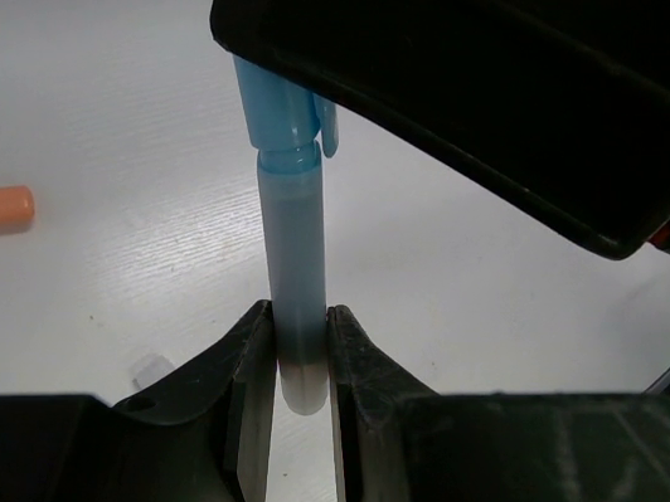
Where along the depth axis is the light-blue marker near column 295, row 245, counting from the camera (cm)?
11.3 cm

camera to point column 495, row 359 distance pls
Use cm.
43.9 cm

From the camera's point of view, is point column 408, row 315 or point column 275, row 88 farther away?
point column 408, row 315

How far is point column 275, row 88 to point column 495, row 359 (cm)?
39.6 cm

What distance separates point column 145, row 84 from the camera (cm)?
38.1 cm

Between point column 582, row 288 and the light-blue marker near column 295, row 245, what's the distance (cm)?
48.3 cm

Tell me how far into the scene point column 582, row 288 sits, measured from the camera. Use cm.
51.4 cm

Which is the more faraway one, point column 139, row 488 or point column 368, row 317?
point column 368, row 317

